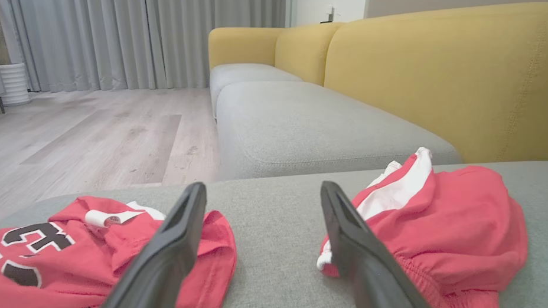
The z-distance from the camera to the spot at pixel x=59, y=134 is 1.77 metres.
The camera sees the spot at pixel x=542, y=49 at a depth of 0.61 metres.
The estimated distance from the spot at pixel x=77, y=254 to the spot at pixel x=35, y=29 is 3.94 metres.
The spot at pixel x=77, y=254 lies at roughly 0.19 metres from the camera.
